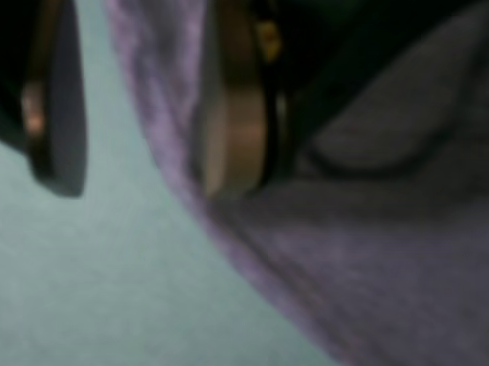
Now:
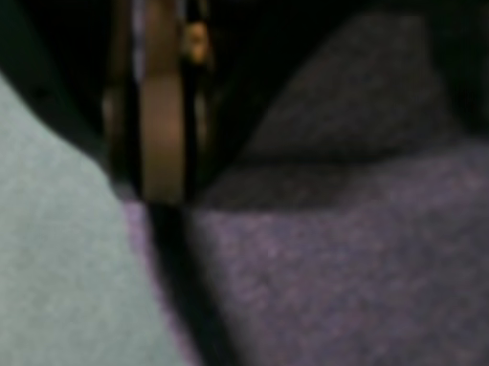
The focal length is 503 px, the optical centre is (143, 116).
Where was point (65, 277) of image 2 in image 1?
out of view
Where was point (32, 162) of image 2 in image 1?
[243, 296]
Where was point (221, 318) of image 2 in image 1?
out of view
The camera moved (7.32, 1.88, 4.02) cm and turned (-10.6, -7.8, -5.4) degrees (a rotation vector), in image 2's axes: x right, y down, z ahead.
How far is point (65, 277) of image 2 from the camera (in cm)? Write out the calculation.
Match in image 1: out of view, so can't triangulate
Depth: about 10.9 cm
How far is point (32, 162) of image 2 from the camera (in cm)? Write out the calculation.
Match in image 1: (243, 296)
Lens distortion: small
Without the rotation = (243, 296) rotated by (10.6, 7.8, 5.4) degrees = (297, 212)
Disparity in x = 297 - 32 = 265 px
Pixels from centre = 297 - 143 = 154 px
Depth = (focal length * move right - pixels from centre * move ahead) / disparity = (503 * 7.32 - 154 * 4.02) / 265 = (3681.96 - 619.08) / 265 = 3062.88 / 265 = 11.6 cm
